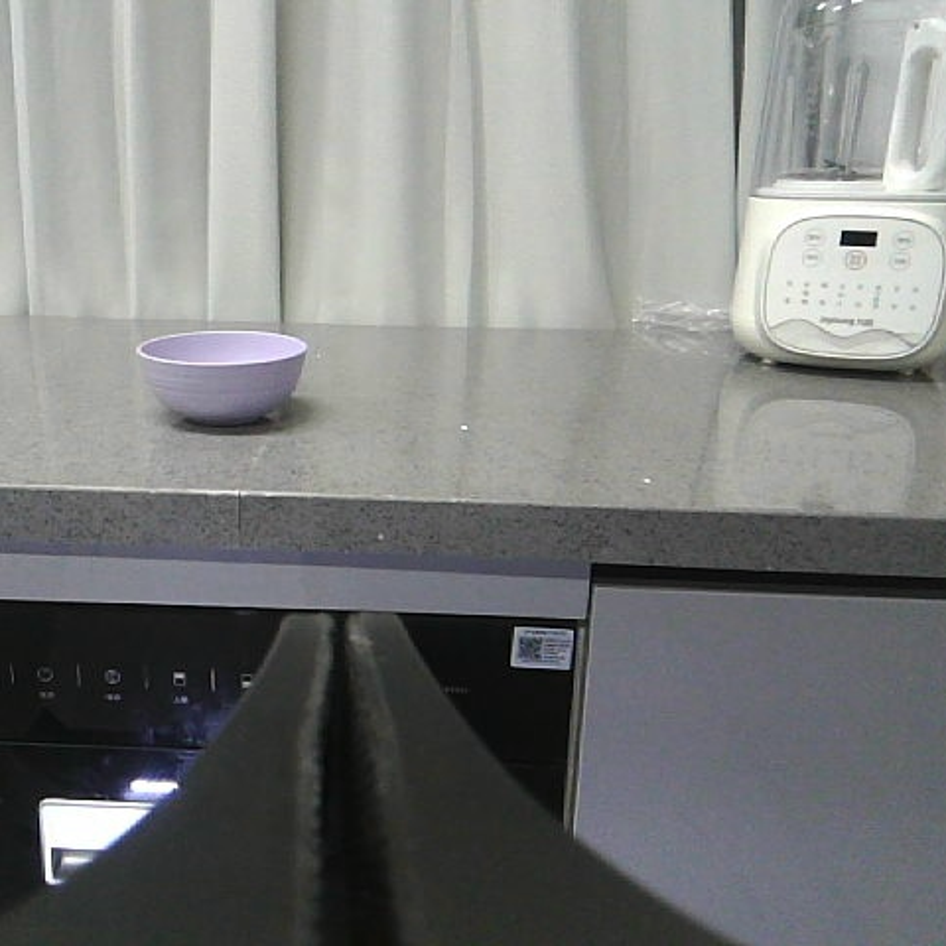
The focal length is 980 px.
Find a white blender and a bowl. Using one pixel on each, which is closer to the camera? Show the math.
White blender: pixel (854, 261), depth: about 91.2 cm
Bowl: pixel (223, 379), depth: about 72.0 cm
Compare the depths: 72.0 < 91.2
Answer: bowl
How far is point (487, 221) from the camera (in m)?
1.21
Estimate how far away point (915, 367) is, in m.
0.94
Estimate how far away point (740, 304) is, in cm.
101.1
